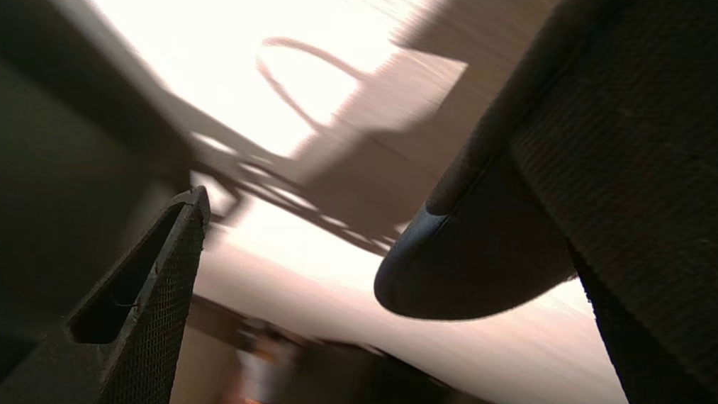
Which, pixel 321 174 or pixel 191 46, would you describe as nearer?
pixel 191 46

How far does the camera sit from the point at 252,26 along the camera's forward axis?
0.679 feet

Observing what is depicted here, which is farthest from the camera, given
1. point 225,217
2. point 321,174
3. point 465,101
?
point 225,217

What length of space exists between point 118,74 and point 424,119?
0.714 feet

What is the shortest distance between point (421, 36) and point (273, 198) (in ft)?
0.880

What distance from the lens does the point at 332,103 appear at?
236 millimetres

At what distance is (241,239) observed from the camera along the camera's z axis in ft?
2.007

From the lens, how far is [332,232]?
0.433m

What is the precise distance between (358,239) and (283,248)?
0.170 meters

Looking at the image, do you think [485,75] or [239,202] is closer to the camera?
[485,75]

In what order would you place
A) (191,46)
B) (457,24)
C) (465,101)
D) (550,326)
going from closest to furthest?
(457,24)
(465,101)
(191,46)
(550,326)

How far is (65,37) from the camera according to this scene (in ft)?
0.929

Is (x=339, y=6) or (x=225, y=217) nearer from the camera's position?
(x=339, y=6)

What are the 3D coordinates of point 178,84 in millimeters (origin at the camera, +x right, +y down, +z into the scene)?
(-113, -73, 289)

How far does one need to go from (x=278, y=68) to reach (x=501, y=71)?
0.361ft

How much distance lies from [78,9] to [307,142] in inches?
5.73

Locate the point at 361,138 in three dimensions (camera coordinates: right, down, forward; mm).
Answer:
(1, -35, 257)

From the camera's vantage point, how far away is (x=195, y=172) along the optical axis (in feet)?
1.415

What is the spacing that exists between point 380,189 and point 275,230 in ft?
0.760

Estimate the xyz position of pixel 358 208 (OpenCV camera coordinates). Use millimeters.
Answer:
(-1, 5, 353)

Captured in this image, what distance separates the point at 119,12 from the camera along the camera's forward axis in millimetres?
241

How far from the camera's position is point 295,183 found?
360 millimetres

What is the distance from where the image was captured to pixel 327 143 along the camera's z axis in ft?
0.917
